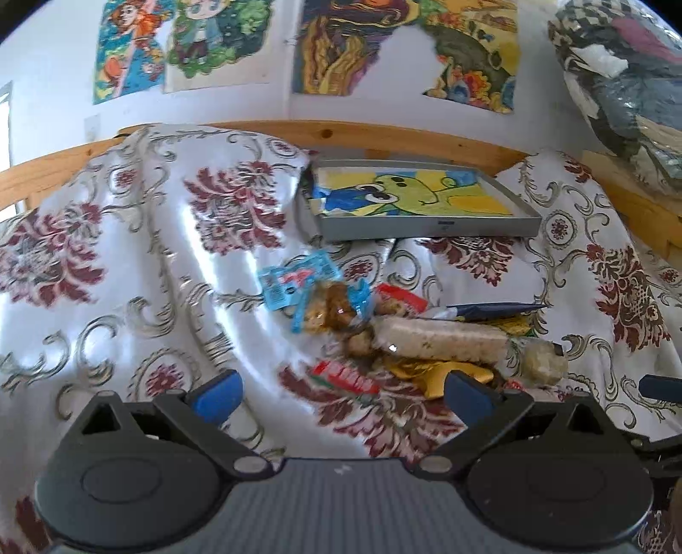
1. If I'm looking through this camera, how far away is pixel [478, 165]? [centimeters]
61.0 cm
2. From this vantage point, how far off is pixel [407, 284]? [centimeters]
36.2 cm
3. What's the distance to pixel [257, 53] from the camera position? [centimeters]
52.4 cm
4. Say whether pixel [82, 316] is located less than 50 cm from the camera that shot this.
Yes
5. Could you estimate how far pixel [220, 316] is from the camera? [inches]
10.2 in
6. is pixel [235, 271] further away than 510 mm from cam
No
